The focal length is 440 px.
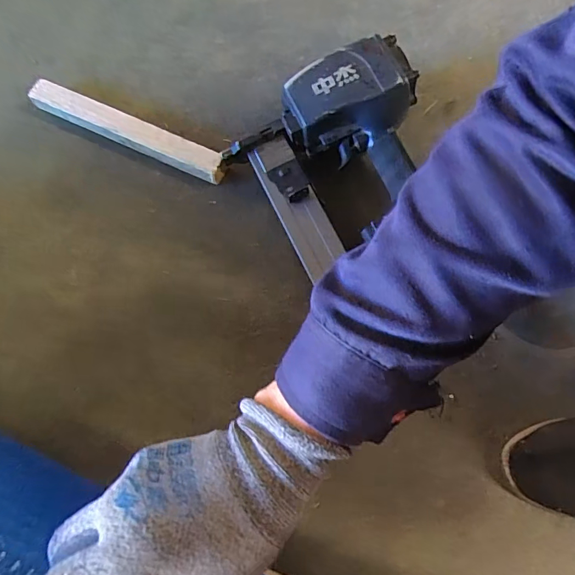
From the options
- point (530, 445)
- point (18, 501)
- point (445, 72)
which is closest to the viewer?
point (18, 501)

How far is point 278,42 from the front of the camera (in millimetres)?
670

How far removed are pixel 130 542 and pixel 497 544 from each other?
421mm

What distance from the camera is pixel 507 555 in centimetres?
45.4

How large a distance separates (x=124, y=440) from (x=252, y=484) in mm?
321

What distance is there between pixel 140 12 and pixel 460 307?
0.733 metres

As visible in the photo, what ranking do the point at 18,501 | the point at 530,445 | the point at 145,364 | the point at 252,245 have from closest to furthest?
the point at 18,501
the point at 530,445
the point at 145,364
the point at 252,245

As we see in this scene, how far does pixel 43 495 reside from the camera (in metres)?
0.326

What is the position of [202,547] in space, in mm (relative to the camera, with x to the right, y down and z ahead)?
(-39, 119, 200)

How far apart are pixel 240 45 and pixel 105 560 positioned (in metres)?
0.677

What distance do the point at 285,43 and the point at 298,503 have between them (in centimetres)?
65.8

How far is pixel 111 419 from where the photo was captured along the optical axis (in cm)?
49.4

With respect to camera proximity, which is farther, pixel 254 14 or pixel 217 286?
pixel 254 14

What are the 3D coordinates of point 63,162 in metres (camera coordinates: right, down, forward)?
(-0.309, -0.173, 0.605)

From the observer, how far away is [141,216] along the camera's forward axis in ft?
1.903

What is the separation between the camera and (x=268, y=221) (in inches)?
22.38

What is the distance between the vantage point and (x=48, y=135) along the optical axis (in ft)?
2.041

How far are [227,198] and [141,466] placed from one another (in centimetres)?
41.7

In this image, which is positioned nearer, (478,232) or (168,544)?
(168,544)

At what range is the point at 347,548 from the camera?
45.5cm

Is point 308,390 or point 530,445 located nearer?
point 308,390

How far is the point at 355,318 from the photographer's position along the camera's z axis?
230 millimetres

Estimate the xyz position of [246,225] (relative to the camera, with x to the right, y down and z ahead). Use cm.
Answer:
(-5.4, -8.2, 57.4)
